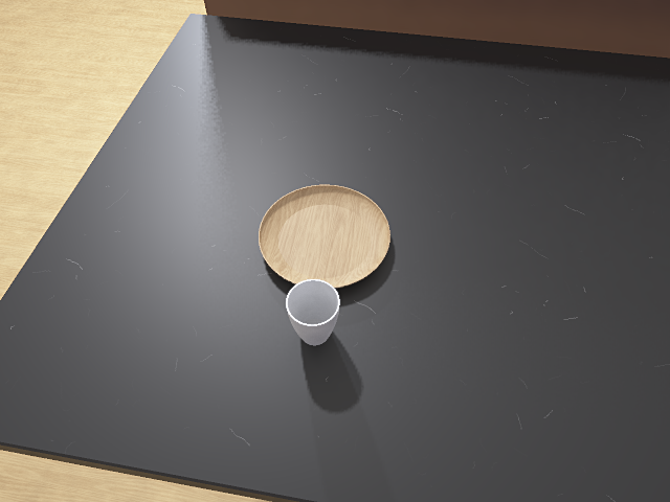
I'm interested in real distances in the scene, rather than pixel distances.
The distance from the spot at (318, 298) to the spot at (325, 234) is 9.9 cm.
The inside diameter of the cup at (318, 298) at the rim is 4.3 cm.
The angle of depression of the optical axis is 54 deg.
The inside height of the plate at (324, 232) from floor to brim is 1.2 cm.
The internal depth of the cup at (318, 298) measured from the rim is 5.4 cm.
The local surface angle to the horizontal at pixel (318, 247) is 0 deg.
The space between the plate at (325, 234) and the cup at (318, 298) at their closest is 2.1 cm.
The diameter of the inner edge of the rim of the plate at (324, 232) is 13.5 cm.
